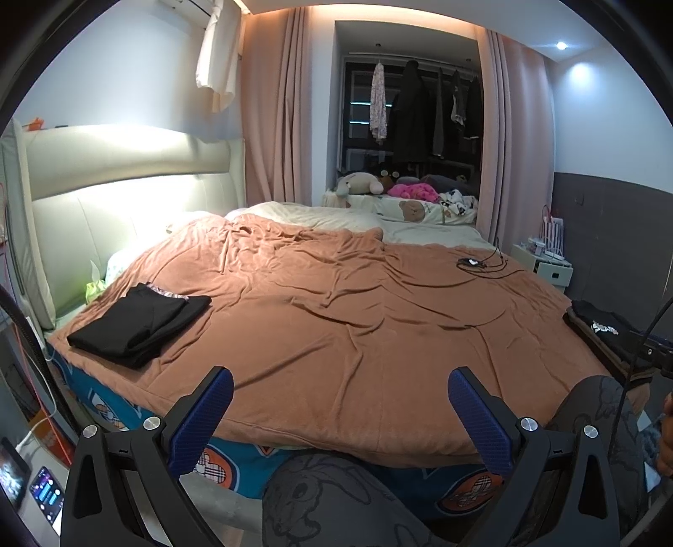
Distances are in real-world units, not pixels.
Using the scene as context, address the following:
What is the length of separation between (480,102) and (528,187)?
0.886 metres

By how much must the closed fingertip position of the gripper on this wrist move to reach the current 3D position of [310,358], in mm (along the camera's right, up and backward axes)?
(-49, -86, -330)

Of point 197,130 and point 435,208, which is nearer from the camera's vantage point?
point 197,130

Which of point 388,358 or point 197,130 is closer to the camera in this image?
point 388,358

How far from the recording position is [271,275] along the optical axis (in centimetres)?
84.7

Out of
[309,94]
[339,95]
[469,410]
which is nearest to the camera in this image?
[469,410]

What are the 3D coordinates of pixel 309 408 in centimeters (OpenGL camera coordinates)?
(-4.0, -16.9, -34.9)

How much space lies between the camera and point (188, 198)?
3.850 ft

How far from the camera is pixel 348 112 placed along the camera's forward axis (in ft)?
7.512

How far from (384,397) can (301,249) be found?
80.0 cm

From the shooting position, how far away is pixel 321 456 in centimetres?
30.2

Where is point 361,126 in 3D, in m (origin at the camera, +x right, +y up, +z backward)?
(0.249, 1.742, -2.327)

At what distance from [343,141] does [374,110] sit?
25.43 inches

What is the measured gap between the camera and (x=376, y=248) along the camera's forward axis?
41.04 inches

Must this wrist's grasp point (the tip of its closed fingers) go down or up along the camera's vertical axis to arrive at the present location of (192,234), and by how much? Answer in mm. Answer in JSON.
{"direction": "up", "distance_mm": 254}

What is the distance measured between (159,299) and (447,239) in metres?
1.413

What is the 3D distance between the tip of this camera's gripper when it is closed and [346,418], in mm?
249

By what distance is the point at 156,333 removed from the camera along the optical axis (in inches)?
17.23

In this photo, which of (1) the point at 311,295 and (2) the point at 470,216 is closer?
(1) the point at 311,295

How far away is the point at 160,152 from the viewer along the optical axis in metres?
0.909

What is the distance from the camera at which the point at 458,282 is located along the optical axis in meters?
0.838

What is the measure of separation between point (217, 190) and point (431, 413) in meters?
1.690

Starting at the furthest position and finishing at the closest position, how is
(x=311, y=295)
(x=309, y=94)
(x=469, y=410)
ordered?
(x=309, y=94) → (x=311, y=295) → (x=469, y=410)

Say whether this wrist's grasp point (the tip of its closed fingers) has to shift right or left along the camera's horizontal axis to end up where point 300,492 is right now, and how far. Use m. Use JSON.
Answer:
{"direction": "left", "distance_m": 0.045}

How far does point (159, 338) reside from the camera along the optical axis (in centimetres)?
42.9

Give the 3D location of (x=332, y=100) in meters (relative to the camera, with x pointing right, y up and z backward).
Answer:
(-0.041, 1.462, -1.593)

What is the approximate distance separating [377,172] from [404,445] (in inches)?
95.36
